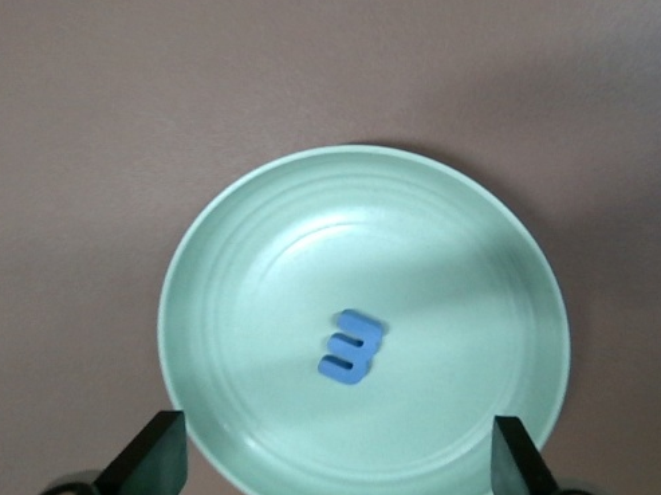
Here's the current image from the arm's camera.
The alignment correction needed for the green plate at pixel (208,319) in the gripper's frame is 7.6 centimeters to the left and 1.4 centimeters up.
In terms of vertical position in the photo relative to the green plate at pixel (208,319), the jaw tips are further down.
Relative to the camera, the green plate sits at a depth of 27.1 centimeters.
